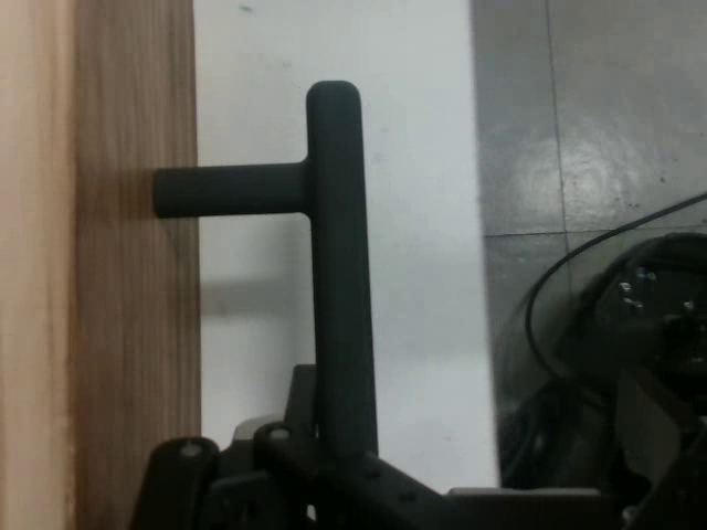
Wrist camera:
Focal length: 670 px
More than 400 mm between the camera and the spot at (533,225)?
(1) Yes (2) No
(1)
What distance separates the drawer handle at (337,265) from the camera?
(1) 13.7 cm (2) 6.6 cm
(1)
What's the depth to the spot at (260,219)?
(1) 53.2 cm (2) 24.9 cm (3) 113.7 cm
(2)
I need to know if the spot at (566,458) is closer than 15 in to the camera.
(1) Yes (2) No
(2)
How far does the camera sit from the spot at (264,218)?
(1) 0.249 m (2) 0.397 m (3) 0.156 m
(1)
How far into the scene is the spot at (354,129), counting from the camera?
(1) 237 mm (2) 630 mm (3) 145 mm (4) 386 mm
(3)
